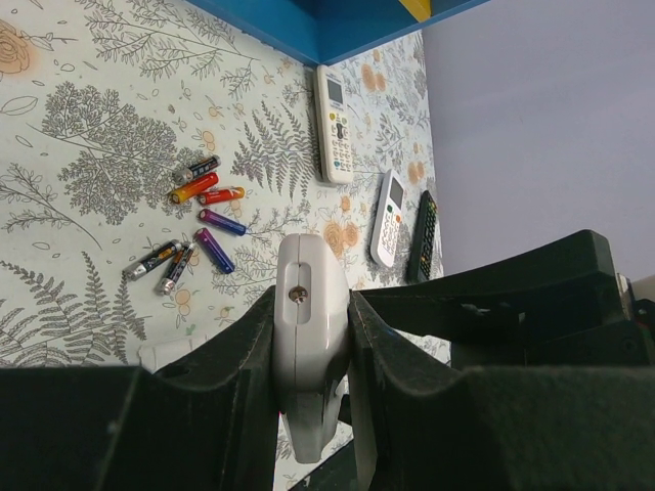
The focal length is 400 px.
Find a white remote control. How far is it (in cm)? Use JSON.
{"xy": [331, 106], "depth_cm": 44.6}
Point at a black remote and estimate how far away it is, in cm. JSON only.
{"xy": [420, 266], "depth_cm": 62.1}
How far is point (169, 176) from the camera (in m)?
0.298
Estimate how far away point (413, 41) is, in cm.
73.9
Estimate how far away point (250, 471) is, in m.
0.075
